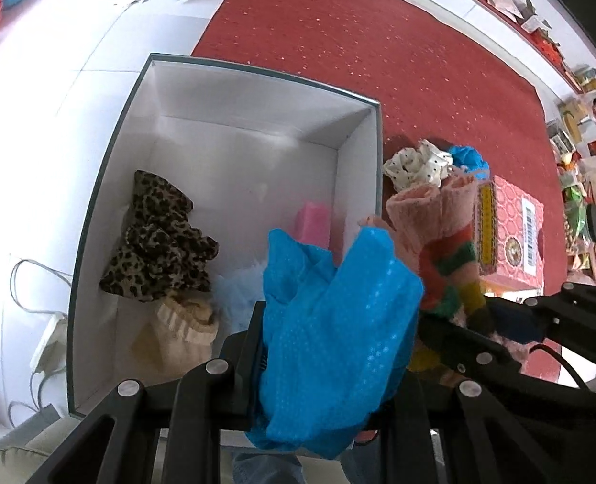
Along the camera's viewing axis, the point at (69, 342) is 5.4 inches out.
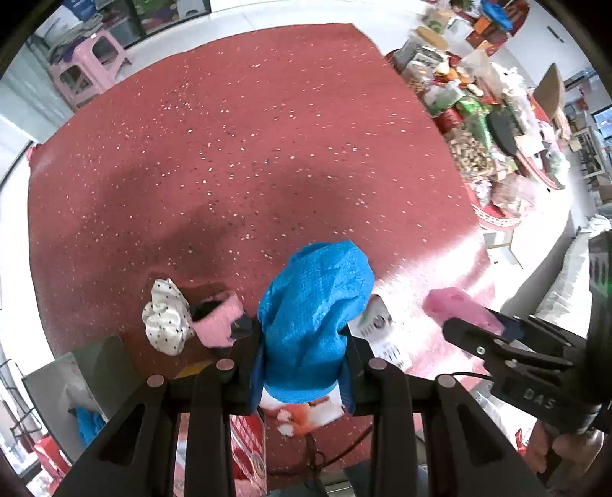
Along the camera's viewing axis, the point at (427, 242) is 11.1 inches out.
